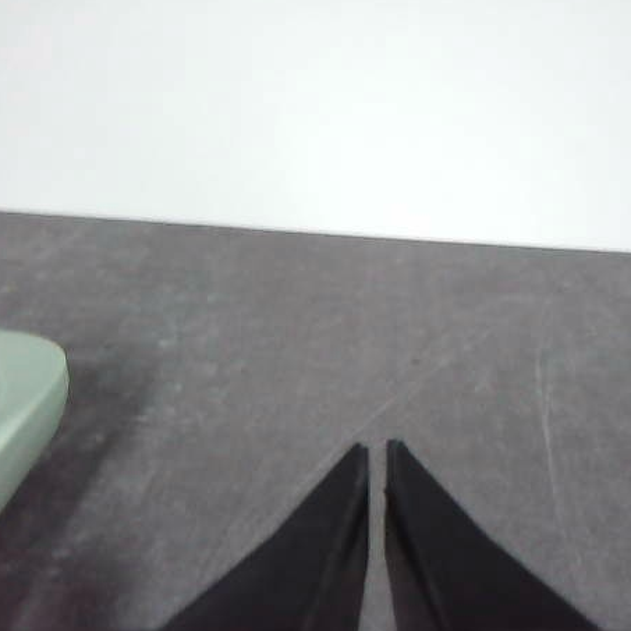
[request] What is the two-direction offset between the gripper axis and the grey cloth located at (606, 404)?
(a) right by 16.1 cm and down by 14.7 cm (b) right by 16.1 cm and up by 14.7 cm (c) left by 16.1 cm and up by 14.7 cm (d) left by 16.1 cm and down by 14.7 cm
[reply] a
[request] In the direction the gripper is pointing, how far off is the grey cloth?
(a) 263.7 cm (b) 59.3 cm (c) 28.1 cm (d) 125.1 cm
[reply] c
